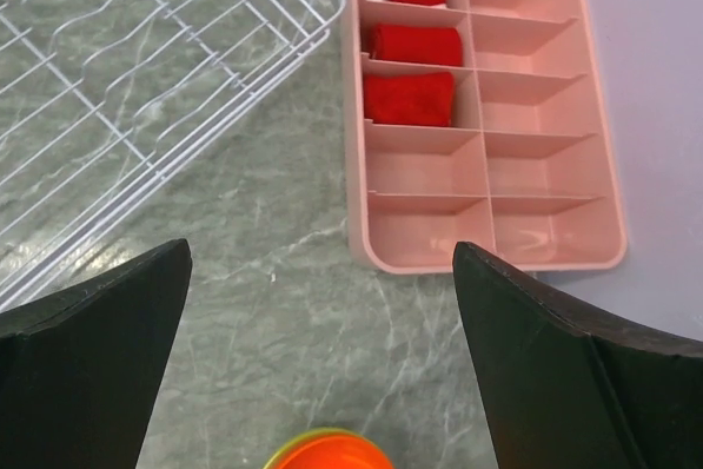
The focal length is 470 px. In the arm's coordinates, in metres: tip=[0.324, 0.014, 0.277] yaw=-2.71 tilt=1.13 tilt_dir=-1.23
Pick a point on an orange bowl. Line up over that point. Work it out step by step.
Orange bowl: at (324, 453)
Going straight down, the gripper lands at: (272, 289)
Offset right in the image ~ 0.034 m
Offset up in the image ~ -0.113 m
Image right, in the arm's axes = (cos(yaw), sin(yaw)) = (cos(-2.71), sin(-2.71)) = (-0.908, -0.418)
Image up, in the arm's axes = (-sin(yaw), cos(yaw)) = (0.418, -0.908)
Move = offset right * image right + offset up * image up = 0.034 * (-0.908, -0.418) + (-0.113) * (0.418, -0.908) = (-0.078, 0.088) m
Goal = tip + move = (0.324, 0.014) + (-0.078, 0.088) = (0.246, 0.102) m
Length of the move = sqrt((-0.078)**2 + 0.088**2) = 0.118 m
Lined up before moving (within 0.02 m)? 0.118 >= 0.02, so no
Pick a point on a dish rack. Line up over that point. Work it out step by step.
Dish rack: at (115, 38)
Going straight down, the gripper lands at: (272, 289)
Offset right in the image ~ -0.154 m
Offset up in the image ~ 0.226 m
Image right, in the arm's axes = (cos(yaw), sin(yaw)) = (cos(-2.71), sin(-2.71)) = (-0.908, -0.418)
Image up, in the arm's axes = (-sin(yaw), cos(yaw)) = (0.418, -0.908)
Move = offset right * image right + offset up * image up = -0.154 * (-0.908, -0.418) + 0.226 * (0.418, -0.908) = (0.234, -0.141) m
Goal = tip + move = (0.324, 0.014) + (0.234, -0.141) = (0.558, -0.127) m
Length of the move = sqrt(0.234**2 + (-0.141)**2) = 0.273 m
Lined up before moving (within 0.02 m)? 0.273 >= 0.02, so no
